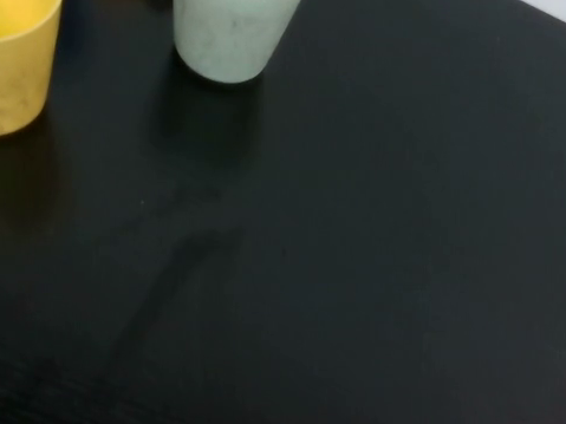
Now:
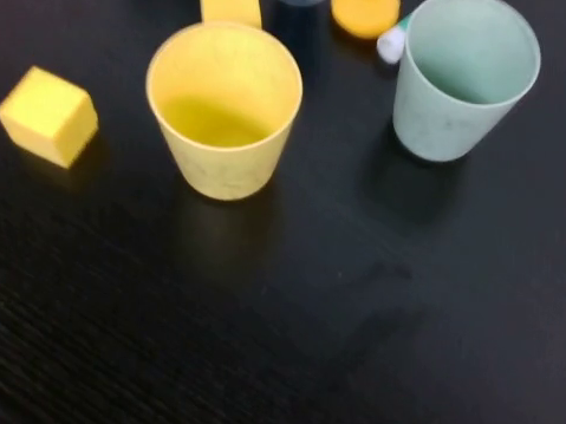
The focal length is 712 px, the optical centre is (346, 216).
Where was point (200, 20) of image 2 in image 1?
out of view
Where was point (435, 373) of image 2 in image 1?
[262, 287]
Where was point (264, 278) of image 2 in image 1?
[50, 214]
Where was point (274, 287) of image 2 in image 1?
[64, 223]
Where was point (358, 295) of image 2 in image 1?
[166, 221]
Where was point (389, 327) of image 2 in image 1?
[205, 248]
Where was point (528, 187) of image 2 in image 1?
[326, 102]
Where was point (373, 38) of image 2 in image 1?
out of view
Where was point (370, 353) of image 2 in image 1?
[188, 277]
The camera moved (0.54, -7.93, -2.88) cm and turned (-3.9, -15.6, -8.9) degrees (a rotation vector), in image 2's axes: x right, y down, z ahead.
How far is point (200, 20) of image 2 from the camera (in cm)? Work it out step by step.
Match in image 1: out of view, so can't triangulate
Depth ~ 49.4 cm
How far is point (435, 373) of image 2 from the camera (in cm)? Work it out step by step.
Match in image 1: (262, 287)
Lens distortion: small
With the camera's turn undone = (262, 287) rotated by (3.9, 15.6, 8.9) degrees = (450, 240)
Parallax in y = 240 - 373 = -133 px
Pixels from centre = 240 - 216 = 24 px
Depth = (focal length * move down - pixels from centre * move ahead) / parallax = (712 * (-7.93) - 24 * (-2.88)) / (-133) = (-5646.16 - (-69.12)) / (-133) = -5577.04 / (-133) = 41.9 cm
